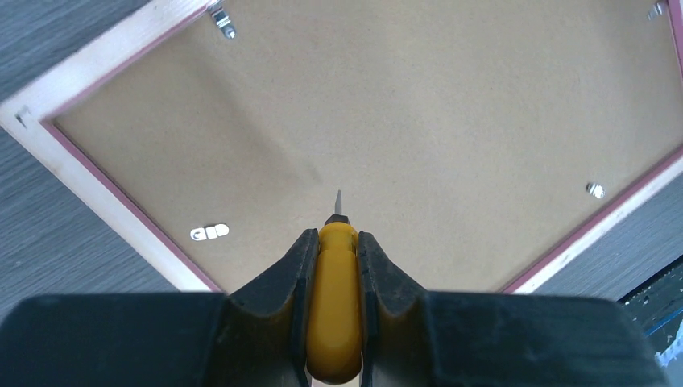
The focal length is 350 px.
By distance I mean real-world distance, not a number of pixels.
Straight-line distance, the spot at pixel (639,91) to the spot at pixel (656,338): 0.30 meters.
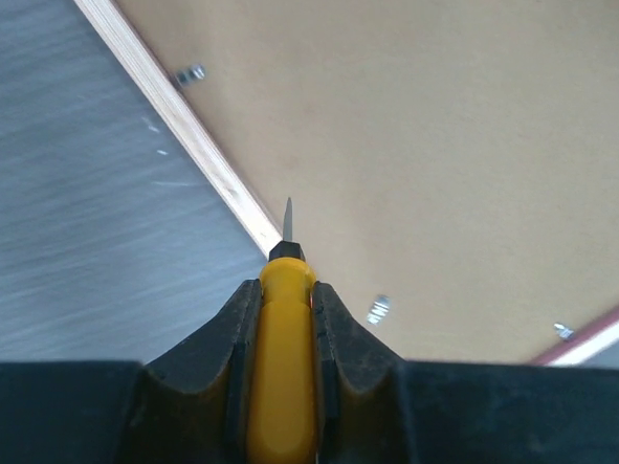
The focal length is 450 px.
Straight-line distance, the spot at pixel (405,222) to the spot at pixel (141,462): 0.28 meters.
